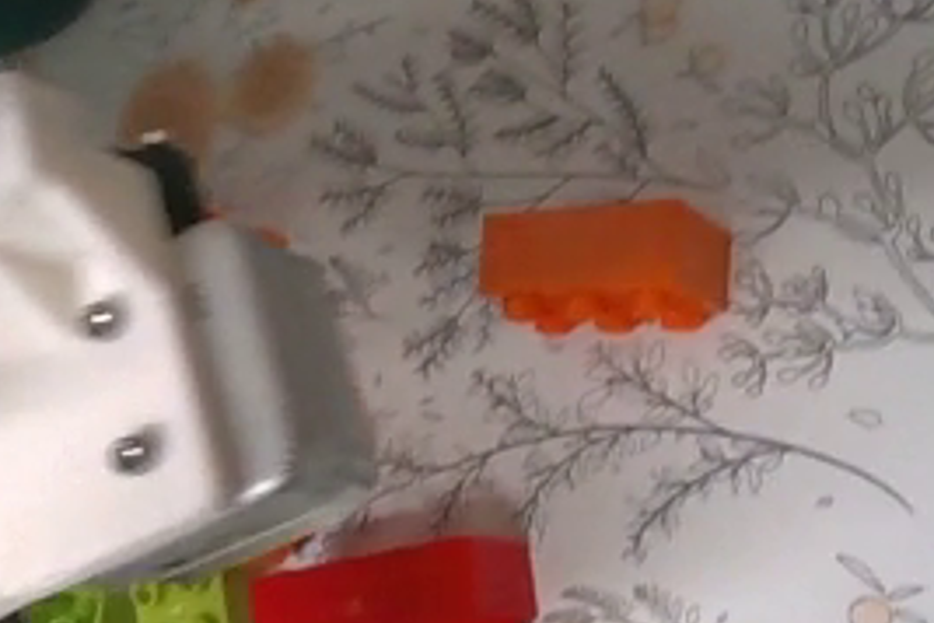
Suppose the picture is rotated 270 degrees clockwise. Is the orange lego located at (610,264) then in the bottom or top half?
A: top
B: bottom
Answer:
A
Two claims: the orange lego located at (610,264) is to the left of the red lego located at (439,596), or the orange lego located at (610,264) is to the right of the red lego located at (439,596), from the camera's view. Which direction appears in the true claim: left or right?
A: right
B: left
Answer:
A
